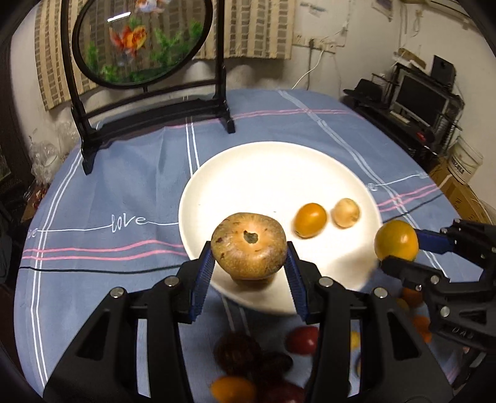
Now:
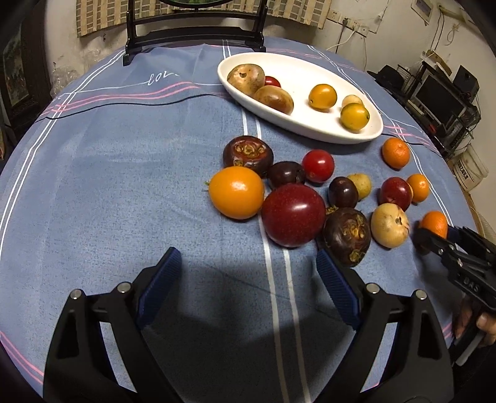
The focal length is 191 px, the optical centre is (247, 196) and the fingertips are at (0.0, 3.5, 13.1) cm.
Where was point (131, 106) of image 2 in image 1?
[104, 276]
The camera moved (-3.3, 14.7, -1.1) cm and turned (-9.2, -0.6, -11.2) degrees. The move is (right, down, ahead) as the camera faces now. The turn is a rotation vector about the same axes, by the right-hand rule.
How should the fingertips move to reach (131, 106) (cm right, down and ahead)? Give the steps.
Match in image 1: (104, 276)
Lens distortion: too large to triangulate
Depth by eye ≈ 19.1 cm
Right of the camera ≈ -14.9 cm
Down from the camera ≈ -11.5 cm
Offset = (right, down, depth) − fingertips = (-14.9, -11.5, 19.1) − (0.0, 3.5, 13.1) = (-14.9, -15.0, 6.0) cm
Between the fingers? no
